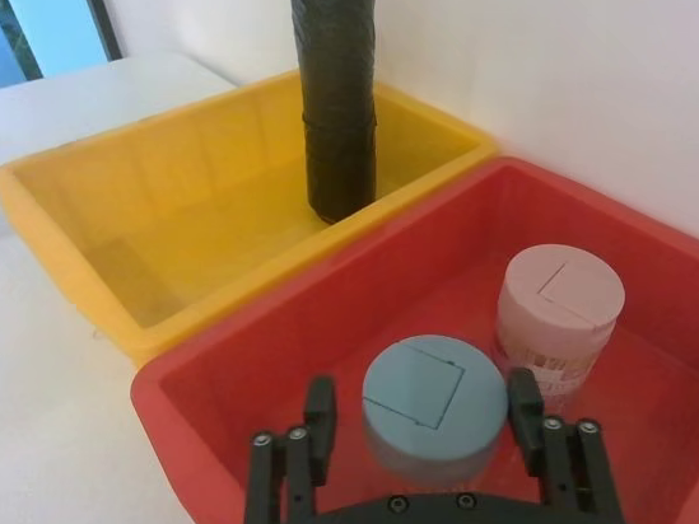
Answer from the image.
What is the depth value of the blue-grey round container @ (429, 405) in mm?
163 millimetres
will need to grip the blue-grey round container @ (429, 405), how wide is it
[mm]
46 millimetres
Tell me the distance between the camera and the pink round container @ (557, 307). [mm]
198 millimetres
